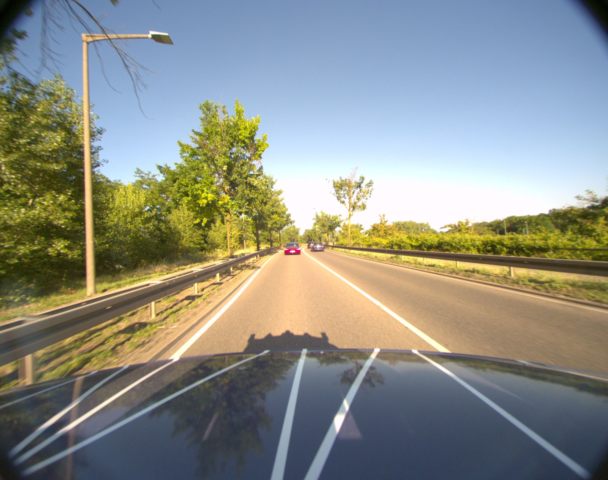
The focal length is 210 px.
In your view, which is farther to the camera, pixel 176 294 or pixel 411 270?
pixel 411 270

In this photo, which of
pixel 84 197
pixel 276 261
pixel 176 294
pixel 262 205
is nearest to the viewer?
pixel 176 294

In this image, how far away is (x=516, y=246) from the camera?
33.3 feet

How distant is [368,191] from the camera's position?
83.5ft

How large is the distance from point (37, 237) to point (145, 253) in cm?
742

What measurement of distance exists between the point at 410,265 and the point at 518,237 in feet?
16.5

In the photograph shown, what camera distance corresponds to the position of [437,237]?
16.6 metres

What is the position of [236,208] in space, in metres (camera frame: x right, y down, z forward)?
(-4.09, -1.99, 12.65)

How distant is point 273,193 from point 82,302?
20.8 m

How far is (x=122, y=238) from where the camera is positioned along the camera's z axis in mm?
12161

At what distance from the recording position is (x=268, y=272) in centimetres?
1129

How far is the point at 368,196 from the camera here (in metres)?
26.6

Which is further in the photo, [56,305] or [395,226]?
[395,226]

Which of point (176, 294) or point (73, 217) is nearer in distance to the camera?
point (176, 294)

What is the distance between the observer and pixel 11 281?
6.77 metres

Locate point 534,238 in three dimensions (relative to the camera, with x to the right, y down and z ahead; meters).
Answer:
(10.46, -0.19, 9.74)

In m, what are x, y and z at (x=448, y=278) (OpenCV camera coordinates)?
(5.25, 1.33, 7.81)

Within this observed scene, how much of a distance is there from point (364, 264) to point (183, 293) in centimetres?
1112

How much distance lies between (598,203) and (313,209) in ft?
139

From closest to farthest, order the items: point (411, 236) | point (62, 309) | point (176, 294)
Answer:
point (176, 294) → point (62, 309) → point (411, 236)

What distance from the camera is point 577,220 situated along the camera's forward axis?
9648 mm

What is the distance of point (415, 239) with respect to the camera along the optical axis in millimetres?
18276

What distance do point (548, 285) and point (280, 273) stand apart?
31.7 feet
